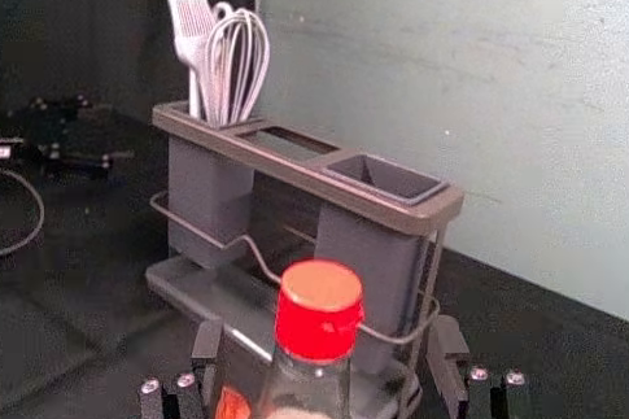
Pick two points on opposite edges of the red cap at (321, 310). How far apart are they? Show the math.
Actual span ≈ 2.8 cm
Opposite edges: (278, 310), (362, 310)
Span in pixels = 362 − 278 = 84 px
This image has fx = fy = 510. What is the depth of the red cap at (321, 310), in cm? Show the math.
Distance = focal length × actual span / span in pixels = 510 × 2.8 / 84 = 17.0 cm
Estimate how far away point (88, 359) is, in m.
0.365
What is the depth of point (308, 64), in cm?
99.4
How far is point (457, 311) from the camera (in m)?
0.459
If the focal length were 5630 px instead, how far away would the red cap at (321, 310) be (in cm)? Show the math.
Distance = focal length × actual span / span in pixels = 5630 × 2.8 / 84 = 187.7 cm
